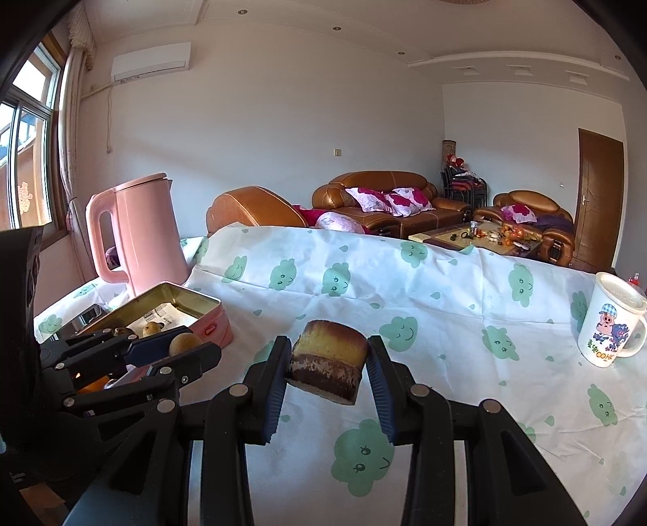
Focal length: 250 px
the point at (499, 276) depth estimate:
1.0 feet.
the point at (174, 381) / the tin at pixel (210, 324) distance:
0.5 feet.
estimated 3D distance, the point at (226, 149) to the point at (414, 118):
9.7 feet.
